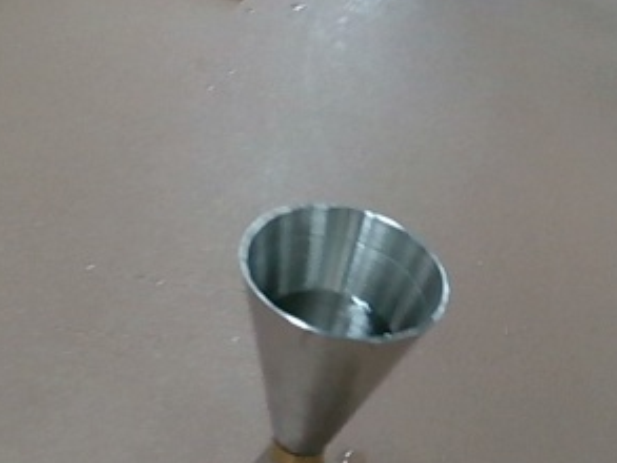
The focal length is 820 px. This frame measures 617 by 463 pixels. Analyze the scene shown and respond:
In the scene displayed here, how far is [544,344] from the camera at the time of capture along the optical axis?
353 mm

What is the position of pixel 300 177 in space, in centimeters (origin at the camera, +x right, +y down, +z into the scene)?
(-0.4, -2.8, 41.8)

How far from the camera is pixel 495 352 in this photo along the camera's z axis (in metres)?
0.34

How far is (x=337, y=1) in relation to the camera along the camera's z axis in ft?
2.05

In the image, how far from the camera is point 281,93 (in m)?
0.49

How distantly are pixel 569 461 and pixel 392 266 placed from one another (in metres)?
0.15

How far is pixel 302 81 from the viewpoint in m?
0.51

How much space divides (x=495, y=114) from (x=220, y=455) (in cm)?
32.1

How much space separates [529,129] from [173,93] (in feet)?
0.73

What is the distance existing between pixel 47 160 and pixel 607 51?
1.504 ft

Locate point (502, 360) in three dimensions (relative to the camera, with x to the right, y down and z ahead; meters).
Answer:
(0.080, 0.053, 0.340)

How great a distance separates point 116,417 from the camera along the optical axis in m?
0.28

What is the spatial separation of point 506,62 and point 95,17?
0.956 feet

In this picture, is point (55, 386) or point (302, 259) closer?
point (302, 259)

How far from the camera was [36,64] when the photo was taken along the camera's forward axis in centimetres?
46.0

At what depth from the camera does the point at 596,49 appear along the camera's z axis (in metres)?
0.65

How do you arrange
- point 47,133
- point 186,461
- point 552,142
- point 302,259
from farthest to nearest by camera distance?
point 552,142
point 47,133
point 186,461
point 302,259

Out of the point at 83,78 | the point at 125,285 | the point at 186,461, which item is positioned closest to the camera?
the point at 186,461

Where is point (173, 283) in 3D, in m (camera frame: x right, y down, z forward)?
(-0.056, 0.021, 0.339)

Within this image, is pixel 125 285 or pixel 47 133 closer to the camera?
pixel 125 285

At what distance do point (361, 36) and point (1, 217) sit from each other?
31.2cm

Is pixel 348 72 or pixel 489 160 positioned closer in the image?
pixel 489 160

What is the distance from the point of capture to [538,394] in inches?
12.91
